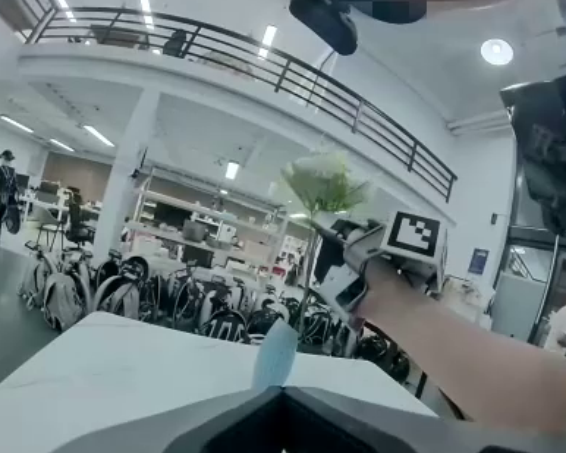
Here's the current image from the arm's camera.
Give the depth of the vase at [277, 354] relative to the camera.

0.28 m

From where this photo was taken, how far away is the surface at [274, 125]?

2.71 m

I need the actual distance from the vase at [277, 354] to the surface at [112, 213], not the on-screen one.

2.62 m

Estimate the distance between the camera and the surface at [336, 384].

0.36 m

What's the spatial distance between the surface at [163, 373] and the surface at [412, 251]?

0.36 m

